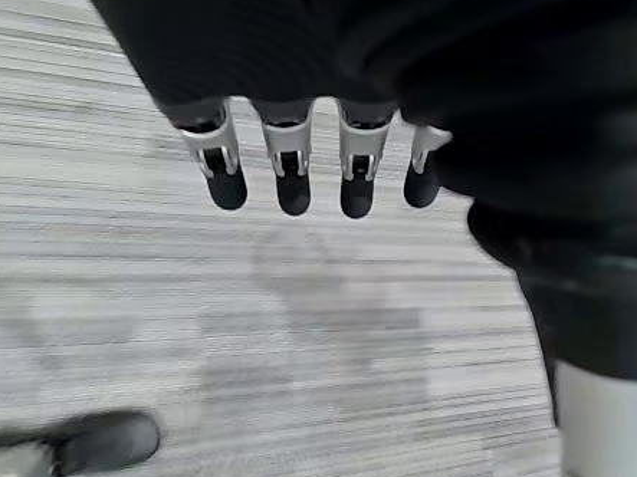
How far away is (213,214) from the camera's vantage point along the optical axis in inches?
25.03

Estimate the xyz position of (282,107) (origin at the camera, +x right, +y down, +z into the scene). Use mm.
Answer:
(-9, -32, 114)

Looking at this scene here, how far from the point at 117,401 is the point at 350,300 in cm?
33.3

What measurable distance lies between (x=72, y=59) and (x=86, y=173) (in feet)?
0.507

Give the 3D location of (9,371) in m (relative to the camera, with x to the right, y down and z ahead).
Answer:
(-0.348, 0.152, 0.526)

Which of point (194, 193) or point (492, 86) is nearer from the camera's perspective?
point (492, 86)

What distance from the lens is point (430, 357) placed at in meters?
0.702

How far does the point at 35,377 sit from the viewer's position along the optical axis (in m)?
0.532

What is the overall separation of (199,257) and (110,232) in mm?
111

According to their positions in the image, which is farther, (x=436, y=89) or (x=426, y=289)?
(x=426, y=289)

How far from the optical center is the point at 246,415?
59.2cm

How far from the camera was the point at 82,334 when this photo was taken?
0.556 meters

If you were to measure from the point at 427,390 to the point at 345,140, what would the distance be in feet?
2.040

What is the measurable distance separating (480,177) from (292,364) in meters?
0.597

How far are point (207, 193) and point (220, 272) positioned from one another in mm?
112

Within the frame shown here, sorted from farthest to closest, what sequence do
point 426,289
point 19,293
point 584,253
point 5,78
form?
1. point 426,289
2. point 5,78
3. point 19,293
4. point 584,253

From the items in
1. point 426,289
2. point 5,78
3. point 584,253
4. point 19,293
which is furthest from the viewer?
point 426,289

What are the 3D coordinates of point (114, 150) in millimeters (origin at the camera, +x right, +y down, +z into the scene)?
(-264, -114, 617)

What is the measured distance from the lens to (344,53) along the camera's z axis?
2.91 inches

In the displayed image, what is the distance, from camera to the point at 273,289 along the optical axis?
2.098 ft

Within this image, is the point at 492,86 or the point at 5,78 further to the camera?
the point at 5,78

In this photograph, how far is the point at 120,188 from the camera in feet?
1.991

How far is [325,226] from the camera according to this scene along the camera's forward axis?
685 mm
